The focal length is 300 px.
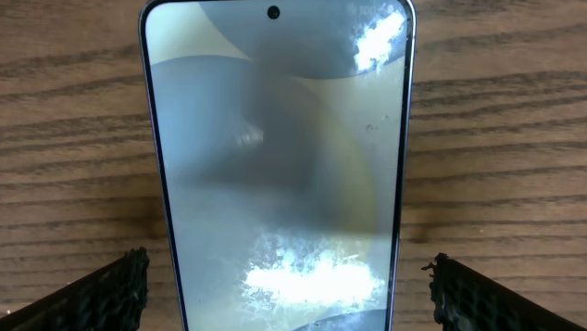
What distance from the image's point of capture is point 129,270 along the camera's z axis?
0.086m

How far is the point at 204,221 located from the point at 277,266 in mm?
29

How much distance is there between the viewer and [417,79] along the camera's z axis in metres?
0.093

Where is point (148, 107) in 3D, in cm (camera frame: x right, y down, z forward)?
(-4.6, -1.9, 9.6)

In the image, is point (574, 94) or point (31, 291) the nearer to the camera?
point (574, 94)

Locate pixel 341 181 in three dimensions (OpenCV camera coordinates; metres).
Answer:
(0.015, 0.005, 0.096)

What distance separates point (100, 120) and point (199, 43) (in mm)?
43

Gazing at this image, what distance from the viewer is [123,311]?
8.4 centimetres

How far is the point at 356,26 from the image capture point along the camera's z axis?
84mm

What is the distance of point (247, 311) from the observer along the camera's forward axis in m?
0.108

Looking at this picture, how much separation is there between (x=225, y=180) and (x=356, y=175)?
1.65 inches

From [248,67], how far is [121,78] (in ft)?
0.136

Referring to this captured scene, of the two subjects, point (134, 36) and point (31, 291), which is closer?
point (134, 36)

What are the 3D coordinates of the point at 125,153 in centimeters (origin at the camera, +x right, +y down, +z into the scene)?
(-5.6, -0.4, 10.0)

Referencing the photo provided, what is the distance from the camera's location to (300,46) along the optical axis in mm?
86

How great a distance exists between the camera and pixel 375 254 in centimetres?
10.3

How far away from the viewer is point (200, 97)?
9.0cm

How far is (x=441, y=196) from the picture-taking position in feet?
0.337

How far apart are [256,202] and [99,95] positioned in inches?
2.39

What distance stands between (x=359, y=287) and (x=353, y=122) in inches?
2.29
